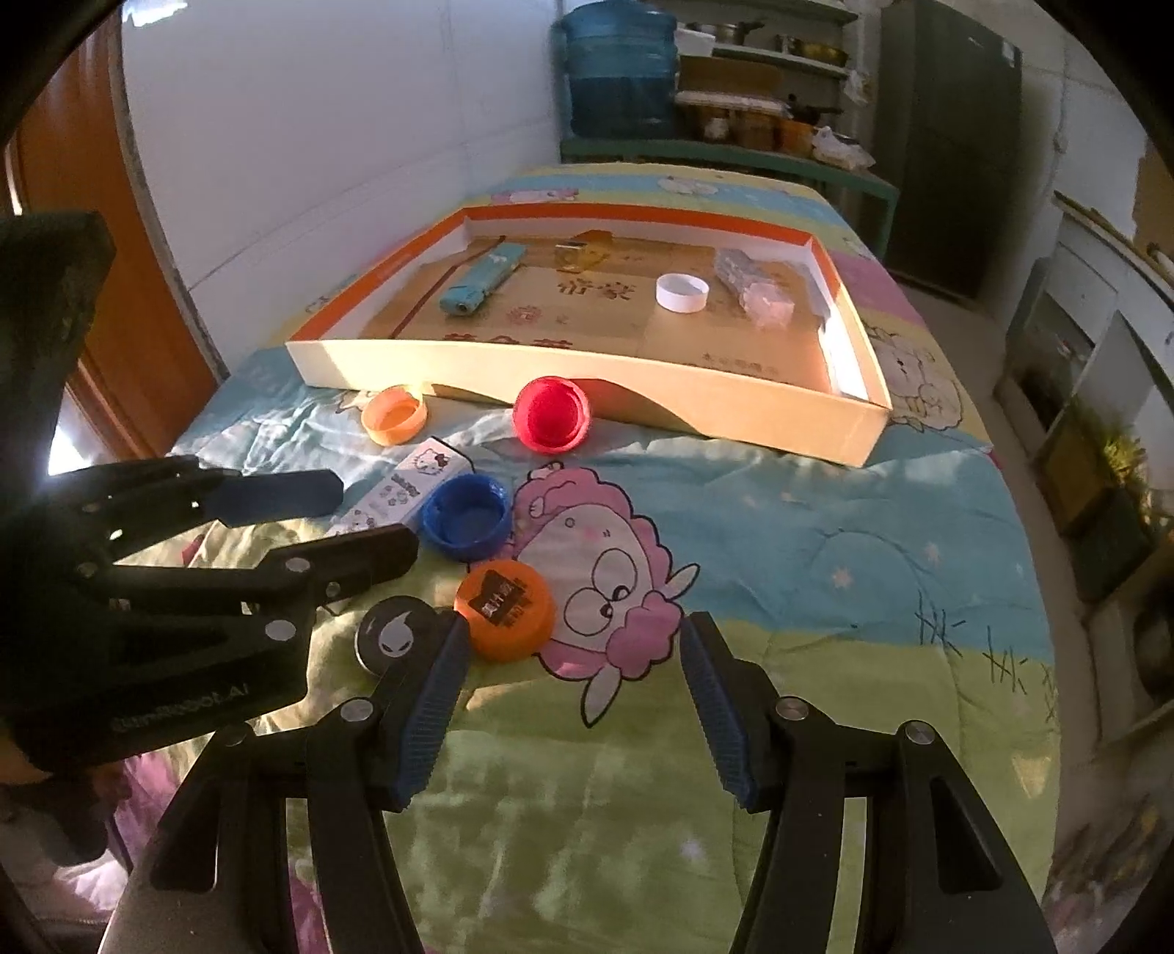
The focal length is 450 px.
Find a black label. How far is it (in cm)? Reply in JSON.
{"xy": [507, 610], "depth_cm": 12.8}
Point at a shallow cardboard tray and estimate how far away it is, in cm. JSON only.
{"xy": [661, 397], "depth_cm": 17.1}
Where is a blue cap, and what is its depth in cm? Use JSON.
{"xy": [467, 518], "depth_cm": 15.9}
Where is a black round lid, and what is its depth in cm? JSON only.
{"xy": [393, 635], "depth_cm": 12.3}
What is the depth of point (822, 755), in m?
0.06
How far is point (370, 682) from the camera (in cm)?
12.5
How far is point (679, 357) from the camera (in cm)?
21.4
